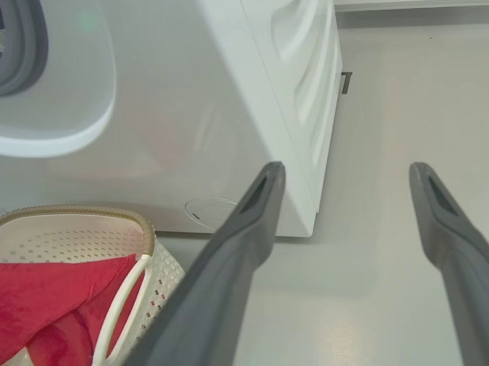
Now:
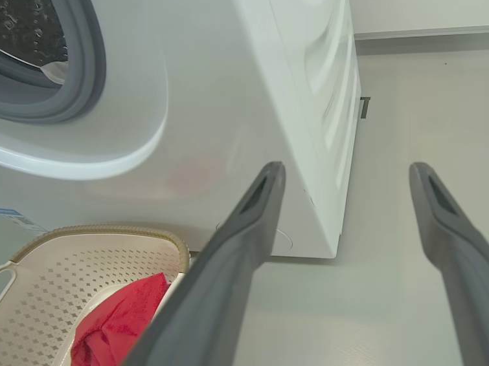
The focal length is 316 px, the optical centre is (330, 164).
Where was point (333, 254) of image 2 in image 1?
[309, 233]
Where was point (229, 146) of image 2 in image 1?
[188, 119]
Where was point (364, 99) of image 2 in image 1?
[345, 74]
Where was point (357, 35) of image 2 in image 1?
[338, 7]
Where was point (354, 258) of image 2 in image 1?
[331, 237]
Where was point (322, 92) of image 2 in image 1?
[294, 62]
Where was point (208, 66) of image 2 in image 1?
[154, 28]
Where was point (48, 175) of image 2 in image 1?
[0, 152]
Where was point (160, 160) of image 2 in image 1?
[116, 134]
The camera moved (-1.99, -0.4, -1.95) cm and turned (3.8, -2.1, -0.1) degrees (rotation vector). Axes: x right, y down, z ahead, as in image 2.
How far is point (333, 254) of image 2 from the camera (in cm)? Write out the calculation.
In image 1: (309, 233)
Lens distortion: small
With the camera's turn undone = (309, 233) rotated by (-3.8, 2.1, 0.1) degrees = (320, 255)
Parallax in x = 320 - 333 = -13 px
Pixels from centre = 320 - 330 = -10 px
Depth = (focal length · move right - pixels from centre · move ahead) / parallax = (316 · (-1.99) - (-10) · (-1.95)) / (-13) = (-628.84 - 19.5) / (-13) = -648.34 / (-13) = 49.9 cm
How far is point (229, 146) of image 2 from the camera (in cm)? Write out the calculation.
In image 1: (188, 119)
Lens distortion: small
With the camera's turn undone = (188, 119) rotated by (-3.8, 2.1, 0.1) degrees = (203, 141)
Parallax in x = 203 - 229 = -26 px
Pixels from centre = 203 - 330 = -127 px
Depth = (focal length · move right - pixels from centre · move ahead) / parallax = (316 · (-1.99) - (-127) · (-1.95)) / (-26) = (-628.84 - 247.65) / (-26) = -876.49 / (-26) = 33.7 cm
